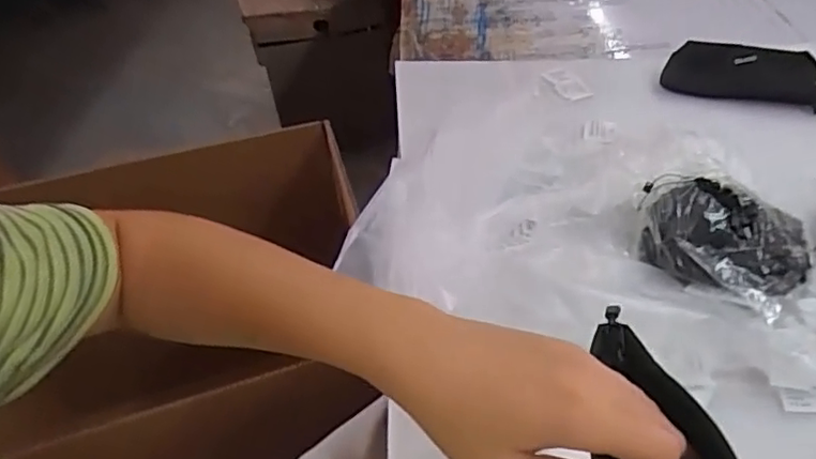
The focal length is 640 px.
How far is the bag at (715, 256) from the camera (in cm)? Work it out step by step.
Endpoints: (641, 202), (808, 275)
Actual size ≈ 16.2 cm
Size in pixels = √((808 - 641)² + (275 - 202)²) = 182 px
Depth = focal length · actual size / size in pixels = 640 · 16.2 / 182 = 57.0 cm
